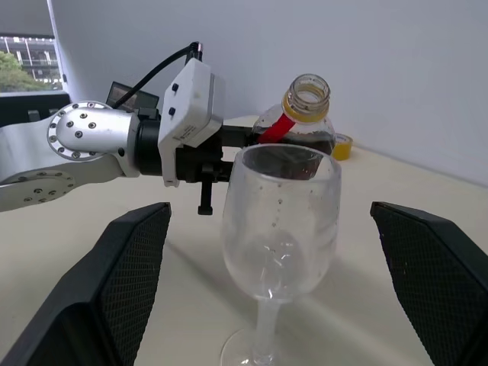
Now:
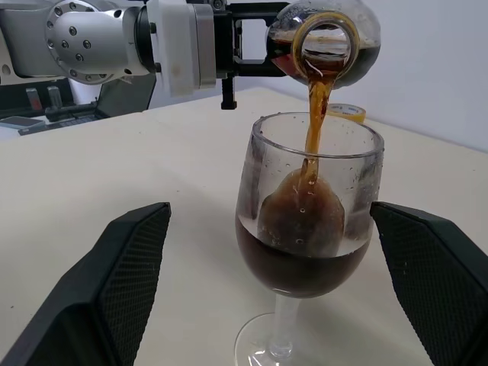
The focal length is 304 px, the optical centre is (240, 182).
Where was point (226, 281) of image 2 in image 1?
[220, 314]
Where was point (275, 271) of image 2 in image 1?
moved
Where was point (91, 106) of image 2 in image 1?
hidden
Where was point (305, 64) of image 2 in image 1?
moved
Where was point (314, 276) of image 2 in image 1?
moved
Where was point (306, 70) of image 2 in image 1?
moved
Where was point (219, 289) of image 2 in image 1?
[213, 322]
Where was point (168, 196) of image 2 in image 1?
hidden
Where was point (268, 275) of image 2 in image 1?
moved
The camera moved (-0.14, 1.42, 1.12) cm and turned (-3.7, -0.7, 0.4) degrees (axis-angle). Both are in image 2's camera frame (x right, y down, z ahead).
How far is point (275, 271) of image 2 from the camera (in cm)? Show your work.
In image 1: it moved, so can't triangulate
Estimated depth ≈ 14.9 cm
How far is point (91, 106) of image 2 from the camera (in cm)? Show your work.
In image 1: hidden, so can't triangulate
Estimated depth ≈ 97.7 cm
